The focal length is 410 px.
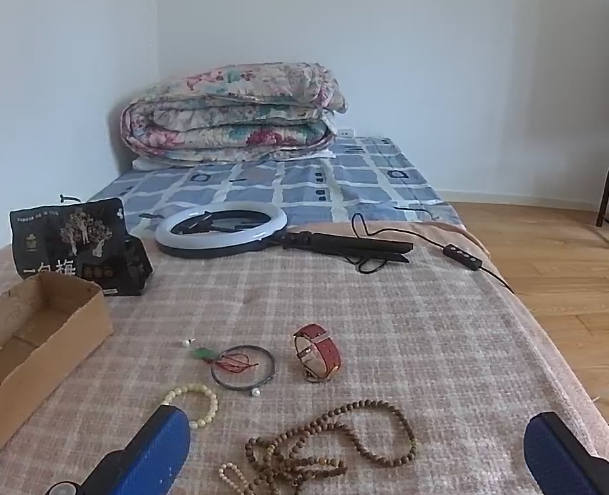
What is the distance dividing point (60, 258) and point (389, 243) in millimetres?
525

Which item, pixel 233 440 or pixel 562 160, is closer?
pixel 233 440

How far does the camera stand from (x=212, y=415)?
1.170ft

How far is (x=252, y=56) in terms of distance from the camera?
1.606 metres

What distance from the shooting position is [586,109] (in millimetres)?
1609

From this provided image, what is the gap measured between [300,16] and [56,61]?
103.0 centimetres

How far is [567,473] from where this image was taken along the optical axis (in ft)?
0.217

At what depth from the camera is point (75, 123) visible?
3.345 feet

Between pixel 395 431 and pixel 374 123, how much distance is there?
1.590 meters

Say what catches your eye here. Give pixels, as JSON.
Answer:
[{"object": "wooden bead necklace", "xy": [324, 466]}]

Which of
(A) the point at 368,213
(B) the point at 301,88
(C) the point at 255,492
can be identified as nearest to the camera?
(C) the point at 255,492

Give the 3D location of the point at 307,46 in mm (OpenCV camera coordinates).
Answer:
(-7, -863, 1590)

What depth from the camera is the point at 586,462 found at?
0.064 m

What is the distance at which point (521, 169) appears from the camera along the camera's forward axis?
1783 mm

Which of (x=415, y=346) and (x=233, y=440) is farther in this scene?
(x=415, y=346)

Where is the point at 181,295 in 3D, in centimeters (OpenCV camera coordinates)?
(-17.7, 6.6, 55.9)

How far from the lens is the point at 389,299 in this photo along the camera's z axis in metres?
0.534

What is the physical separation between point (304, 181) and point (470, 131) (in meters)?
1.050
